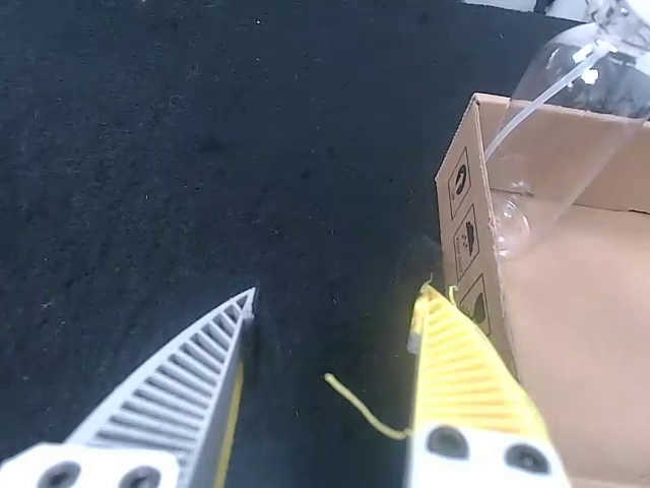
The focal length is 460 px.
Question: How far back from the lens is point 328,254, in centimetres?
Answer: 20.1 centimetres

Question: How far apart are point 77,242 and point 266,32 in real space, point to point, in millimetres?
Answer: 178 millimetres

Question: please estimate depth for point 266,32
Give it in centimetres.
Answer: 29.2 centimetres

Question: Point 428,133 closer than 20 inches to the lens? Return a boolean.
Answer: true

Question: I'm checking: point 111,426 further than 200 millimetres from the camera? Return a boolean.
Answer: false

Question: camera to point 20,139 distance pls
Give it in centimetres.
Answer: 22.2 centimetres

